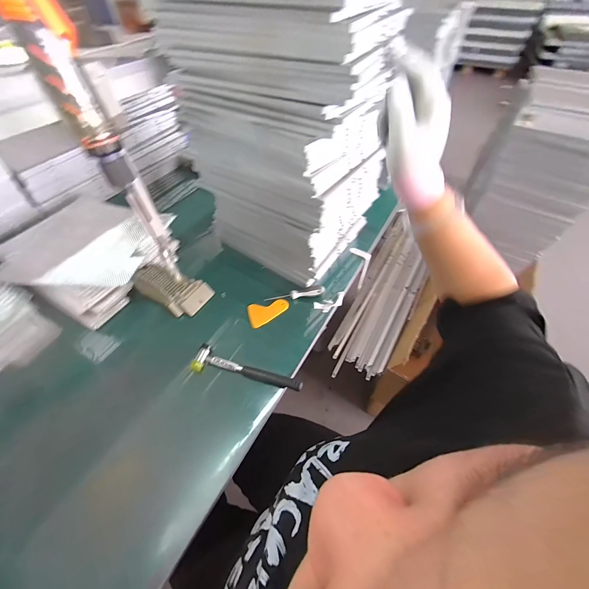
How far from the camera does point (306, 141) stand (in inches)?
18.05

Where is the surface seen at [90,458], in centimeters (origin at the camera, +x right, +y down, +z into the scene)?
(-55.0, 44.3, 75.6)

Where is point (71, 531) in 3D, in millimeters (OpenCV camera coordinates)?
(-542, 577, 680)

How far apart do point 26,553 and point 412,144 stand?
104.8 cm

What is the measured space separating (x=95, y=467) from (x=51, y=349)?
346 millimetres

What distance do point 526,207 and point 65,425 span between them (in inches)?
72.25

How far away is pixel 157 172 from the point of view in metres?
1.110

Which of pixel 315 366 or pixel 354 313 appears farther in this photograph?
pixel 315 366

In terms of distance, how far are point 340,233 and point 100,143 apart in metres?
0.551

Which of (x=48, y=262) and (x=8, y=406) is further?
(x=48, y=262)

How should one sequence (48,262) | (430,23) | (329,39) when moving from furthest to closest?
(430,23) > (48,262) > (329,39)

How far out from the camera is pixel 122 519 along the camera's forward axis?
81.5cm

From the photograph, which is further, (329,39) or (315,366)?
(315,366)

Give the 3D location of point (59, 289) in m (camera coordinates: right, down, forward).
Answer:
(-0.535, -0.010, 0.638)

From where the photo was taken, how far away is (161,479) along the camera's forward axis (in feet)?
3.068

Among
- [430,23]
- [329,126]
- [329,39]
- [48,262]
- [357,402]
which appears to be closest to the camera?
[329,39]

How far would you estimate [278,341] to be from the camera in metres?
1.100

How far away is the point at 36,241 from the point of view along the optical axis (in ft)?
2.439

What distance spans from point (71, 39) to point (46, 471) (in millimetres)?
840

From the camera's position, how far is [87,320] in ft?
2.199

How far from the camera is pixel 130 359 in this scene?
93.0 cm

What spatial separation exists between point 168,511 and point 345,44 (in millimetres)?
1263

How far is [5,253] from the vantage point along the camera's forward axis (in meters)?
0.702
